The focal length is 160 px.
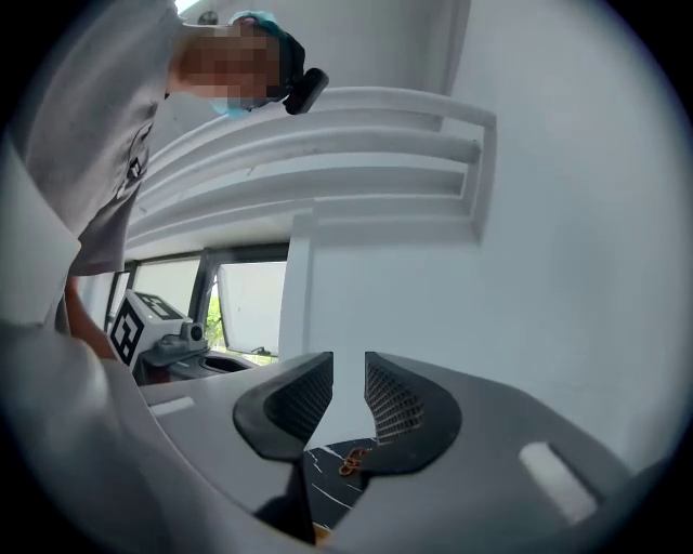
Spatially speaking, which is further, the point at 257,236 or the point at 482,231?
the point at 257,236

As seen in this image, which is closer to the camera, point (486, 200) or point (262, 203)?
point (486, 200)

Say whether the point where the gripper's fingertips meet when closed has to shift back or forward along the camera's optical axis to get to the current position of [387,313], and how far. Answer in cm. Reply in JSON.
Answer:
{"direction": "forward", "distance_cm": 58.9}

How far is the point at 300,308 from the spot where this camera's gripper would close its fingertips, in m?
0.615

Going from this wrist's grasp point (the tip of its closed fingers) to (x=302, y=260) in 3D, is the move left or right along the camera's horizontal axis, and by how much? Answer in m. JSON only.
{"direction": "left", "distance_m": 0.212}

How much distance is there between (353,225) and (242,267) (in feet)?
3.455

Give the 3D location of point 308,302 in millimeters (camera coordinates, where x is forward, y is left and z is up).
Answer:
(710, 181, -133)

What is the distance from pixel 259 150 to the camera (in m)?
0.670

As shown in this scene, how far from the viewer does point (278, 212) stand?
86.1cm

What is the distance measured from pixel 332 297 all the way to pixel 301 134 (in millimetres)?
804

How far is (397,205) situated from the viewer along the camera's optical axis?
89.8cm

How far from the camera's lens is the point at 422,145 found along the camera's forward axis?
26.03 inches

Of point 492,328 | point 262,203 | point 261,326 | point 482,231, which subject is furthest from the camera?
point 261,326

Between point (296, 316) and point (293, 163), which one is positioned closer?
point (296, 316)

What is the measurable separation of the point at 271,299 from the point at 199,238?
0.752 metres

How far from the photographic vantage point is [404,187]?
93.7 cm

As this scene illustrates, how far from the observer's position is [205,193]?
88.4 cm

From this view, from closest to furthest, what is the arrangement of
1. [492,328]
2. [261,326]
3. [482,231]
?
[492,328] → [482,231] → [261,326]

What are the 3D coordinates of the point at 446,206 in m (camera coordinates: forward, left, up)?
(0.883, -0.607, 0.413)

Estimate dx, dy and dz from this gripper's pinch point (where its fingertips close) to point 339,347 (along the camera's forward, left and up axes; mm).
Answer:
(549, 32, -267)

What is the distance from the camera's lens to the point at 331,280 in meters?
0.757

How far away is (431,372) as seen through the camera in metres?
0.068

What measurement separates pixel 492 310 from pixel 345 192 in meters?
1.045

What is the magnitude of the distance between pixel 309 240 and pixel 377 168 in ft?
1.893

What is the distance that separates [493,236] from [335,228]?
83.1 centimetres

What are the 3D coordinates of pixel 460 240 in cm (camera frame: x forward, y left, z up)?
(79.7, -62.4, 17.8)

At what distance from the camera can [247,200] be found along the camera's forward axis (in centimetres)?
99.7
